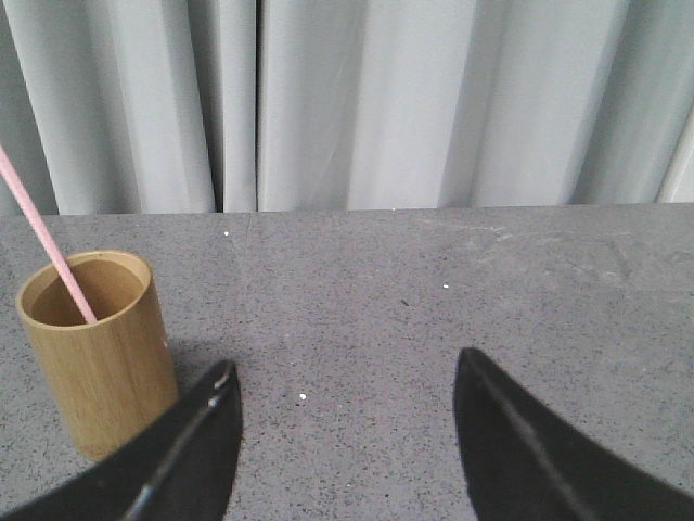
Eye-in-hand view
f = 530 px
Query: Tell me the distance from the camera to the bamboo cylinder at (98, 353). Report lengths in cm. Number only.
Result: 31.8
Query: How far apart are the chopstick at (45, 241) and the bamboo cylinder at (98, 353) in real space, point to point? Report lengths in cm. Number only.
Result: 8.9
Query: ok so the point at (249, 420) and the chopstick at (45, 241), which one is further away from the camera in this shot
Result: point at (249, 420)
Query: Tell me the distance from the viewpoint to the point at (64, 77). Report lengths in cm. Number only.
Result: 58.2
